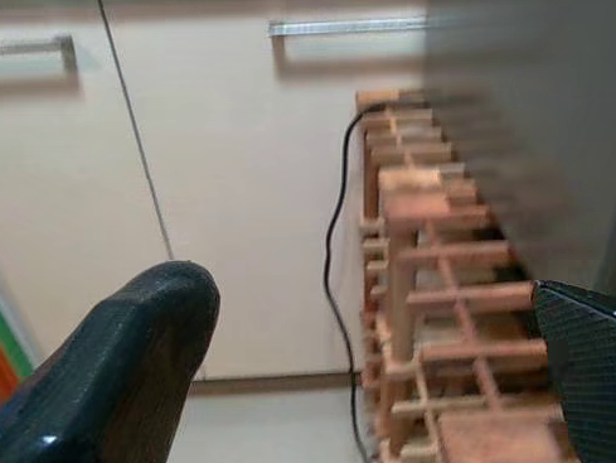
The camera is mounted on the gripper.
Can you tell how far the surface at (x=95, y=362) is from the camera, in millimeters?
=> approximately 65 mm
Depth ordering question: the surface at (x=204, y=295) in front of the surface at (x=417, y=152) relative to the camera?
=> yes
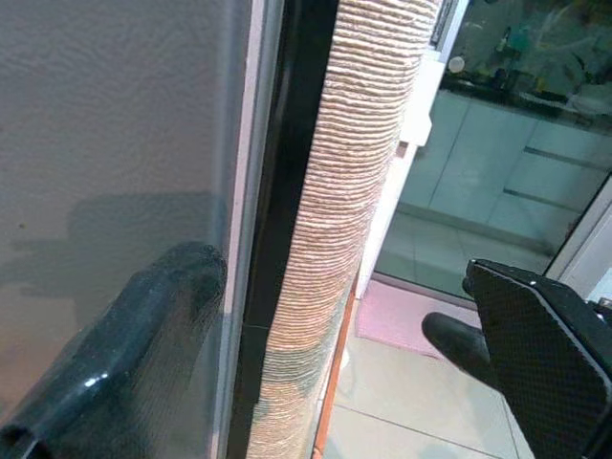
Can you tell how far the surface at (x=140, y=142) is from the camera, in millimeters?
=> approximately 103 mm
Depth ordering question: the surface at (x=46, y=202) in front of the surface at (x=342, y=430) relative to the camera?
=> yes
